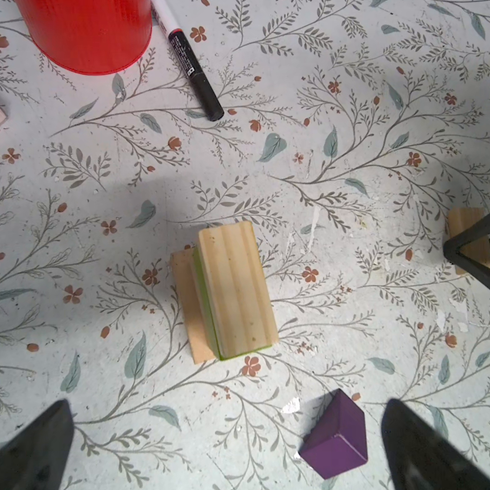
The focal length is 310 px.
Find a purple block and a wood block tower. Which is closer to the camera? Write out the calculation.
Purple block: pixel (334, 435), depth ≈ 22.5 cm
Wood block tower: pixel (232, 289), depth ≈ 15.5 cm
Depths: 15.5 < 22.5
Closer to the camera: wood block tower
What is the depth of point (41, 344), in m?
0.227
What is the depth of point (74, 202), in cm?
25.0
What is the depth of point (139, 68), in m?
0.284
